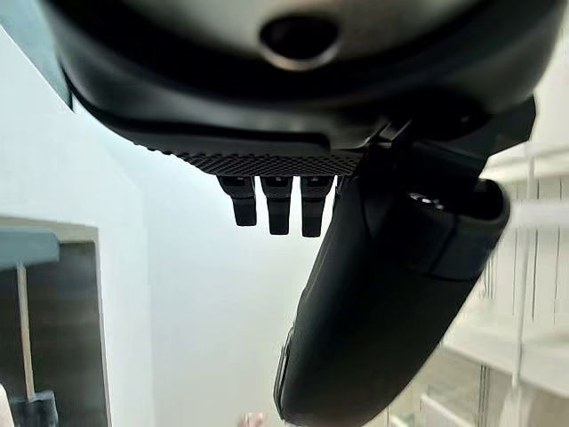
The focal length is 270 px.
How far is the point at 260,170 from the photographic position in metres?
0.088

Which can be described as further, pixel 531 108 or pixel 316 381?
pixel 316 381

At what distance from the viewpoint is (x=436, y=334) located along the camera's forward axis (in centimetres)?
6.5

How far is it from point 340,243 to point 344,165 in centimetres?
2.8

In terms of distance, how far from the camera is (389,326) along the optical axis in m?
0.067

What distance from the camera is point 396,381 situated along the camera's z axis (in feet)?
0.251

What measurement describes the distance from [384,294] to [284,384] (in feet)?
0.183

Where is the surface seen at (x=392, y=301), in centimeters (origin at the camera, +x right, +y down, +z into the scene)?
(2.2, 1.8, 6.3)

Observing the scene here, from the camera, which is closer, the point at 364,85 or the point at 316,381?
the point at 364,85

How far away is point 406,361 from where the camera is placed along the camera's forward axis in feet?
0.234

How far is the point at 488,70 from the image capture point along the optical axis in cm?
4.5

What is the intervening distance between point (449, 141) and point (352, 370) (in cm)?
6.5

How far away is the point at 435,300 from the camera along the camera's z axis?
0.061 metres

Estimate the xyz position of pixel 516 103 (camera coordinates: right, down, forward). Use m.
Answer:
(0.042, -0.023, 0.051)

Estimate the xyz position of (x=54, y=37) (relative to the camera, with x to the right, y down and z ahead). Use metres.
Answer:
(-0.042, -0.032, 0.045)

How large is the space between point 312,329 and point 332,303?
13 millimetres

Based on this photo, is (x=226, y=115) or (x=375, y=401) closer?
(x=226, y=115)

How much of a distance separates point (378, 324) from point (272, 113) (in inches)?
2.17

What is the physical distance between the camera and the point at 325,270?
0.071m

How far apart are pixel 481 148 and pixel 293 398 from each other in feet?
0.300

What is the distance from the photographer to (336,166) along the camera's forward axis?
8.4 centimetres
